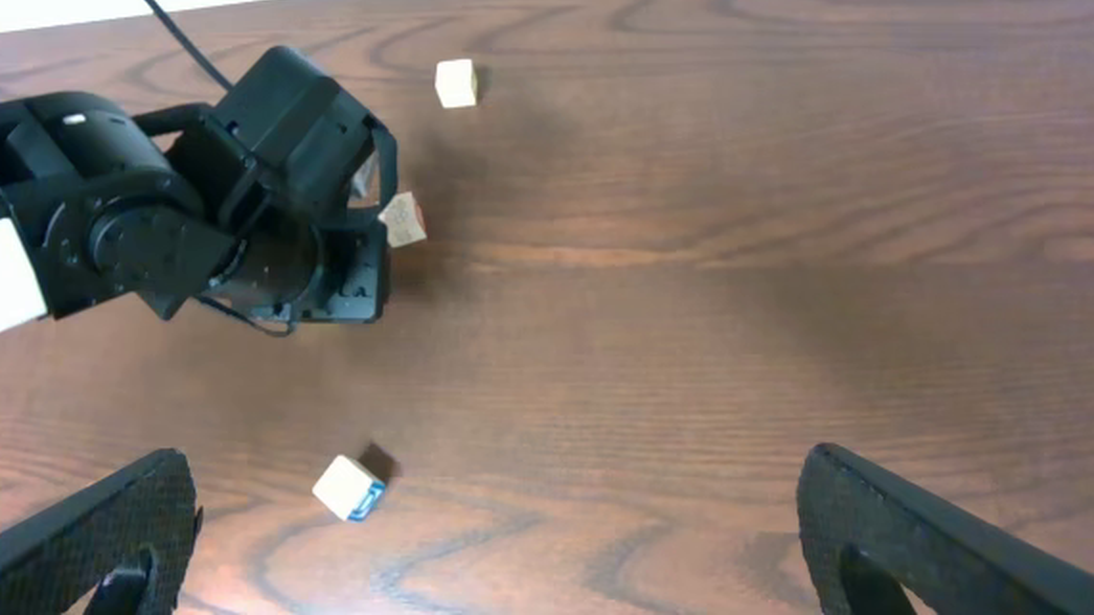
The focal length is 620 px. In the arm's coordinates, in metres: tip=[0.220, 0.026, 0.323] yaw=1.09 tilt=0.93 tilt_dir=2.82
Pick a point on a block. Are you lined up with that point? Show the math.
Block: pixel (349, 489)
Going straight down, the gripper lands at: (599, 571)
Gap right in the picture ≈ -0.157 m
Gap up in the picture ≈ 0.048 m
Picture right, in the arm's axes = (cos(yaw), sin(yaw)) = (cos(1.09), sin(1.09)) = (0.462, 0.887)
Picture up, in the arm's axes = (-sin(yaw), cos(yaw)) = (-0.887, 0.462)
Move = gap right × picture right + gap up × picture up = -0.157 × (0.462, 0.887) + 0.048 × (-0.887, 0.462) = (-0.115, -0.117) m
Goal = tip + move = (0.220, 0.026) + (-0.115, -0.117) = (0.105, -0.091) m
Length of the move = √((-0.115)² + (-0.117)²) = 0.164 m
Lined up (within 0.02 m)? 0.164 ≥ 0.02, so no
